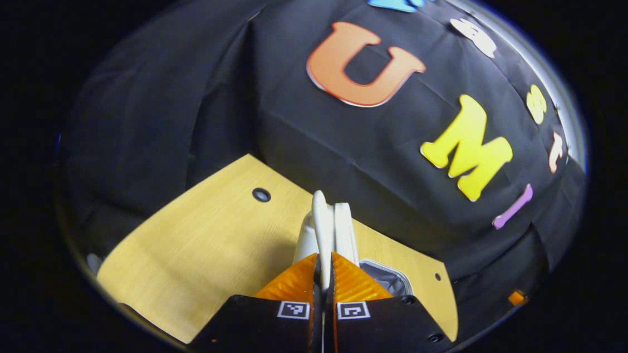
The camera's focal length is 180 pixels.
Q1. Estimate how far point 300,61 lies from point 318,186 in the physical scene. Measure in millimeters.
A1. 437

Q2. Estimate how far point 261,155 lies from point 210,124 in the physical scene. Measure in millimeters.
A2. 221

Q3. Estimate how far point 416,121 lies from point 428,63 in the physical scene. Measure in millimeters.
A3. 226

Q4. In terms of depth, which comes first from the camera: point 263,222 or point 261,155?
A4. point 263,222

